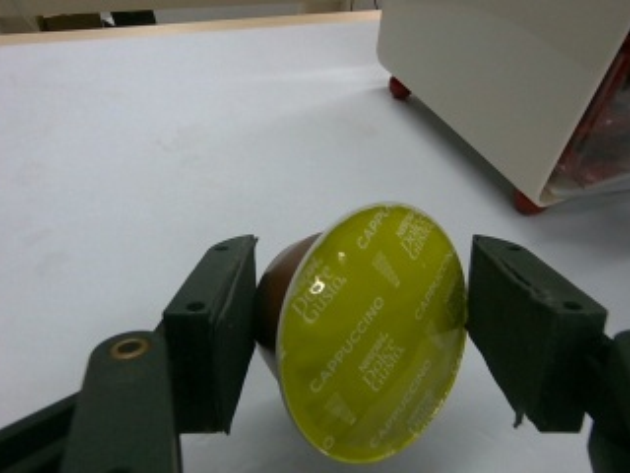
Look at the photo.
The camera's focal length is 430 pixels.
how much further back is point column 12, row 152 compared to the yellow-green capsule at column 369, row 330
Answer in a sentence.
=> Along the optical axis, point column 12, row 152 lies beyond the yellow-green capsule at column 369, row 330 by 133 mm.
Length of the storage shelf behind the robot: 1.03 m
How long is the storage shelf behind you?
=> 1.03 m
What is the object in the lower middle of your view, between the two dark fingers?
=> It is a Dolce Gusto cappuccino coffee capsule.
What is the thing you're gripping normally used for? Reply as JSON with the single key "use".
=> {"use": "making a coffee drink in a capsule machine"}
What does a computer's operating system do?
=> It manages the computer's hardware and lets other programs run on it.
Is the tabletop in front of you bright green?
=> No, it's white.
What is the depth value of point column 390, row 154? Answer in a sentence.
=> Seen from the camera, point column 390, row 154 lies at a depth of 235 mm.
